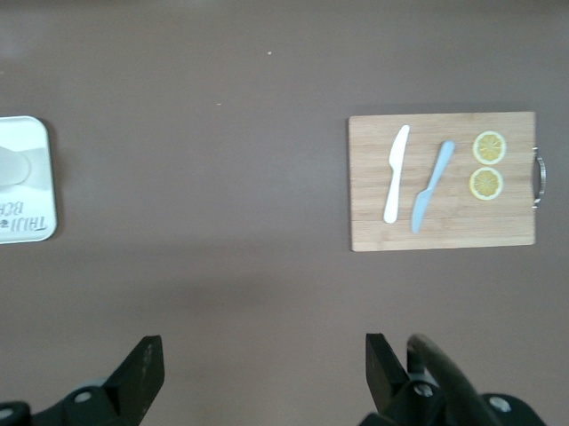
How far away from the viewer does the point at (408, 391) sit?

10.3 cm or so.

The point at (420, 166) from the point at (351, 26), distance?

Close to 27.6 cm.

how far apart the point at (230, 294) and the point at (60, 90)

The distance is about 47.1 cm.

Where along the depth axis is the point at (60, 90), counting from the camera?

It's roughly 60.2 cm from the lens.

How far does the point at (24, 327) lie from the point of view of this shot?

62.2 cm.

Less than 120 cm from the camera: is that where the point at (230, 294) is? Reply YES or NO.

YES

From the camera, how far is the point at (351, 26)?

Roughly 60.3 cm.

